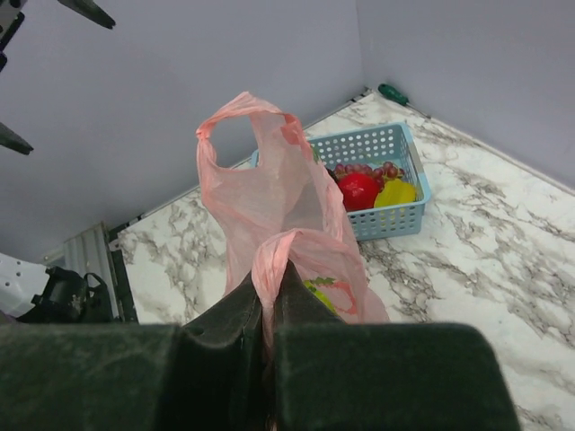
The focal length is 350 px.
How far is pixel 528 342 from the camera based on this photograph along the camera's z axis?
17.14 inches

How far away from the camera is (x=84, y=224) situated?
31.13 inches

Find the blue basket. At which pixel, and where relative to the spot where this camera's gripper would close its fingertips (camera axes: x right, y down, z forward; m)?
(396,223), offset (0.174, -0.011, 0.405)

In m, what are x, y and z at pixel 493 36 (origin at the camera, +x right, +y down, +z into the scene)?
(0.324, -0.288, 0.554)

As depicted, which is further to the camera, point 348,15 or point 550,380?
point 348,15

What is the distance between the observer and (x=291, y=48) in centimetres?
78.4

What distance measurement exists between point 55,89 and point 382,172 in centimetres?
60.2

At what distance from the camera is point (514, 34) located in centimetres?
52.4

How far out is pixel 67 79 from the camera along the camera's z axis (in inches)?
24.32

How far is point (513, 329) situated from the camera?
1.473 feet

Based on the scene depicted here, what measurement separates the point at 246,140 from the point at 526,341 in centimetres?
67.3

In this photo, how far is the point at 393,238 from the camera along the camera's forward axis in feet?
1.921

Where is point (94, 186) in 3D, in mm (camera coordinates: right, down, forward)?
(-419, -67, 752)

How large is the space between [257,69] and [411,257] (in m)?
0.518

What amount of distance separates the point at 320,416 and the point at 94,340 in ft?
0.072

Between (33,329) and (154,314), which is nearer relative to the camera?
(33,329)

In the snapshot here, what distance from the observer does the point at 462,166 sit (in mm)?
653

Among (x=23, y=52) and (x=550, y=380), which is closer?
(x=550, y=380)
